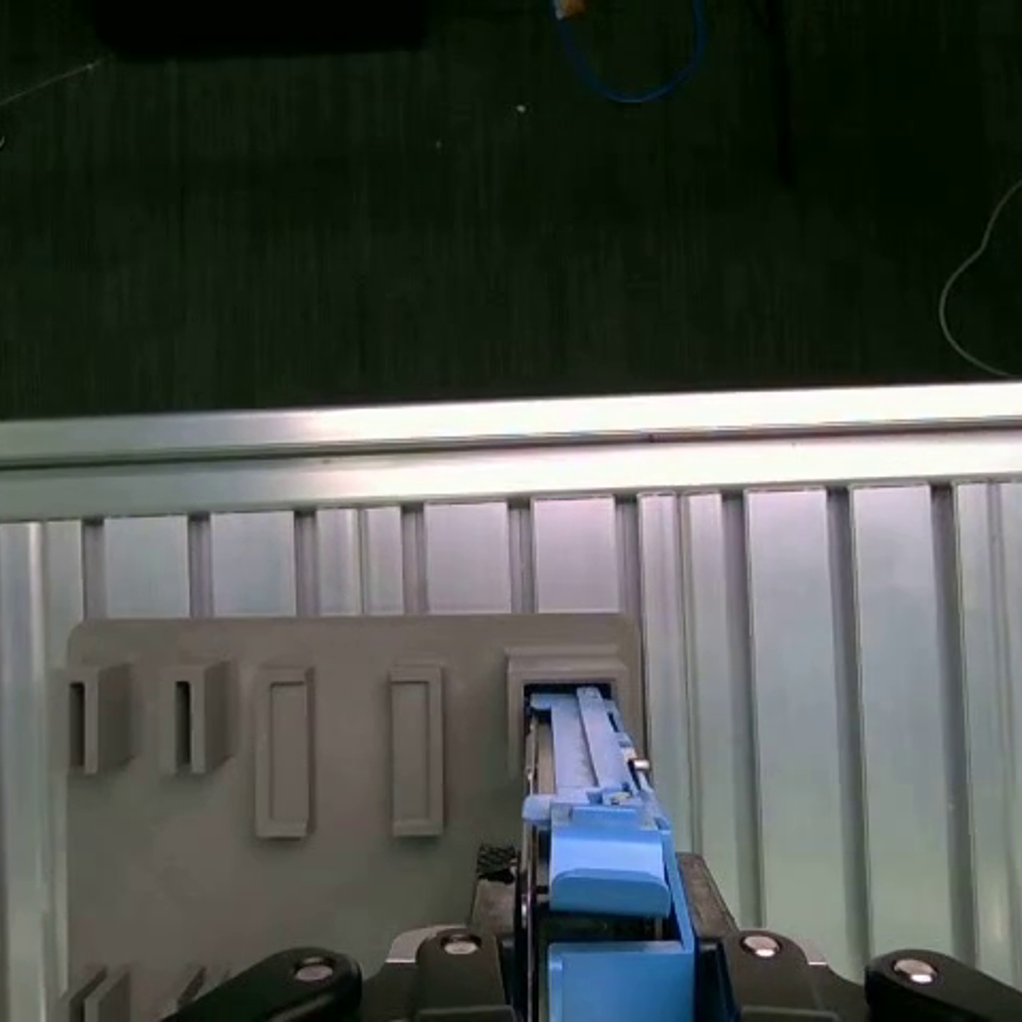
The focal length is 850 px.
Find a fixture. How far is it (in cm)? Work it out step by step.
Location: (348, 680)
Edge pixels: (352, 618), (358, 958)
Size in the image = √((358 - 352)² + (958 - 618)²) = 340 px
Physical size ≈ 12.3 cm
Depth = focal length · physical size / size in the image = 850 · 12.3 / 340 = 30.8 cm
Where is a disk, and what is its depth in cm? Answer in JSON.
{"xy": [590, 854], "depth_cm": 12.7}
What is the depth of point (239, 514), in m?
0.311
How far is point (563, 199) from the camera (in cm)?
112.2
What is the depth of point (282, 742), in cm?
29.6
